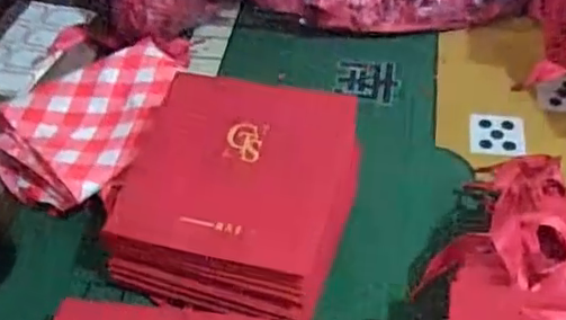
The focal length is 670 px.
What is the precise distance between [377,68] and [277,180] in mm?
216

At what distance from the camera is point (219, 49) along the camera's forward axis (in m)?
0.65

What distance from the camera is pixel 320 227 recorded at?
17.37 inches

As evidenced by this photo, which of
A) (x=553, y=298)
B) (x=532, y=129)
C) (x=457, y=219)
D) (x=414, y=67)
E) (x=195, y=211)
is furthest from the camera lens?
(x=414, y=67)

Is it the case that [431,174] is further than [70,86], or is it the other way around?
[70,86]

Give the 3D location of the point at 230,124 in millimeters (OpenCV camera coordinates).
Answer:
(-37, -25, 475)

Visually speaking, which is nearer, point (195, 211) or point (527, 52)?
point (195, 211)

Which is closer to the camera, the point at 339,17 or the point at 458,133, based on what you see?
the point at 458,133

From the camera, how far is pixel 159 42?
635mm

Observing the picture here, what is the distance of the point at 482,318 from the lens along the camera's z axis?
37.8 centimetres

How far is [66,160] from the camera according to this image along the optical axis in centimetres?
52.0

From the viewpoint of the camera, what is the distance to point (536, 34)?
0.63 m

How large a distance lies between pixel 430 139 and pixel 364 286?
15.4cm

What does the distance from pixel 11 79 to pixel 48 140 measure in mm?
147

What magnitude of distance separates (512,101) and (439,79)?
0.07 metres

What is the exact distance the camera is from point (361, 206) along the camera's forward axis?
1.696 feet

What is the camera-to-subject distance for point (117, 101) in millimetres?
569

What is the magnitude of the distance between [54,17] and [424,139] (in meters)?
0.40

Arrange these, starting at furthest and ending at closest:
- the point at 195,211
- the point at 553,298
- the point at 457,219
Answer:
the point at 457,219 → the point at 195,211 → the point at 553,298

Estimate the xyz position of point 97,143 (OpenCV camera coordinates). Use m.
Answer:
(-0.147, -0.013, 0.533)

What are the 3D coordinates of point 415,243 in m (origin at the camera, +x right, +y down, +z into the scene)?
(0.096, 0.061, 0.490)

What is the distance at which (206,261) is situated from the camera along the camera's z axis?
433mm
